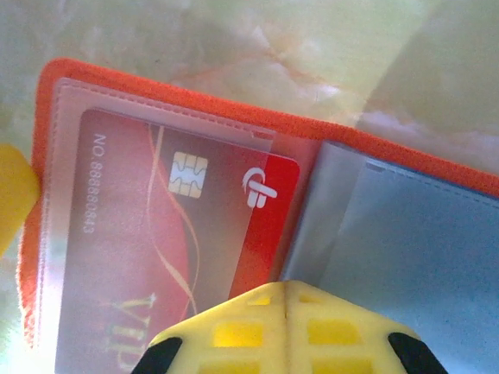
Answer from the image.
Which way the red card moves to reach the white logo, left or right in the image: right.
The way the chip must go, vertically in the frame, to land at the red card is down.
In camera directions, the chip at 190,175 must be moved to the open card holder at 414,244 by 55 mm to the right, 16 mm down and 10 mm back.
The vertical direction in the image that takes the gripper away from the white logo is down.
